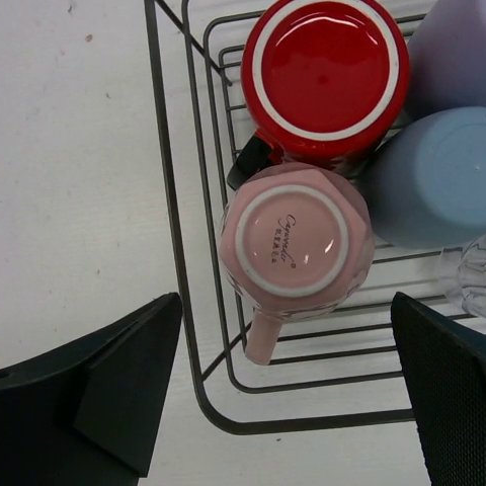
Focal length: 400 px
(1) How far does the hand need to go straight ahead to be even with the pink mug located at x=296, y=245, in cm?
Solution: 2.6
(2) Should you shift left or right to be lined up with the light blue cup located at x=456, y=174?
Solution: right
(3) Q: how far are the fingertips from the dish rack located at x=332, y=377, in cm?
Solution: 18.0
(4) From the camera, how far is the red mug located at x=325, y=68, in cm?
Solution: 18.9
